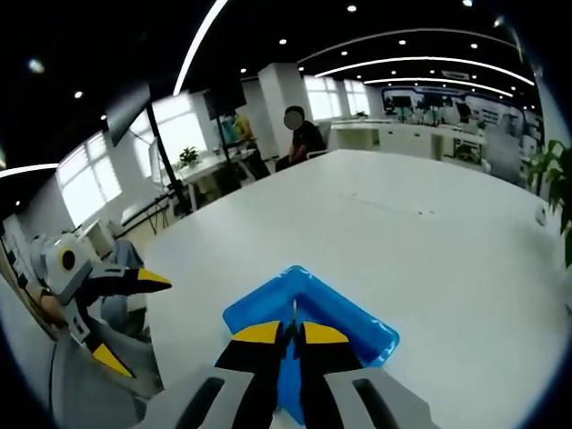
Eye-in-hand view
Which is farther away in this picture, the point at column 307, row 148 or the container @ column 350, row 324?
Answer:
point at column 307, row 148
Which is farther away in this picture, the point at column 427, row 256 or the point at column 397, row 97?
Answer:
point at column 397, row 97
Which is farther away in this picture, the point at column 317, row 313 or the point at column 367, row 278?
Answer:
point at column 367, row 278
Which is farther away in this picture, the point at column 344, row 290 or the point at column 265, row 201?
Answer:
point at column 265, row 201
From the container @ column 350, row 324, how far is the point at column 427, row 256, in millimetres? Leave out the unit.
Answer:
197
